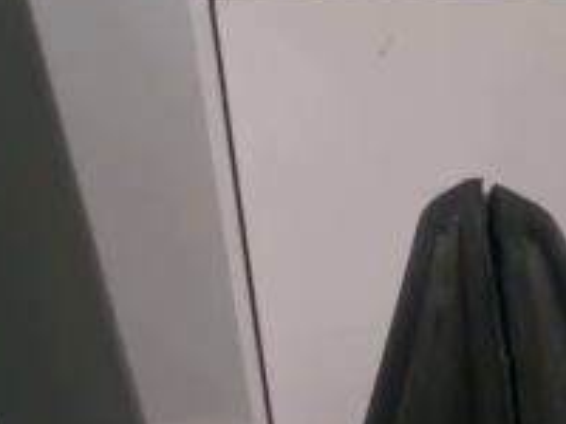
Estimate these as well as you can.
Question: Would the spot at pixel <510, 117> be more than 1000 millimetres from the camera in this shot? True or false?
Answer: false

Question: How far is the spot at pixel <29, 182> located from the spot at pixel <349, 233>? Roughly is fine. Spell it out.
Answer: three hundred six millimetres

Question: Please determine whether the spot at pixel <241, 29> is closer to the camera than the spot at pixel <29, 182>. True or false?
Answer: true

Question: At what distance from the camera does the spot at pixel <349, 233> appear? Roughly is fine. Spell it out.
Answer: five hundred sixty-eight millimetres

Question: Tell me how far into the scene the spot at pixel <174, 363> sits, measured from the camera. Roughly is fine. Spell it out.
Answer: one thousand thirty-four millimetres

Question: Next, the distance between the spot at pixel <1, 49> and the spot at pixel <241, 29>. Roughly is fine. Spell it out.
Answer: two hundred ninety millimetres

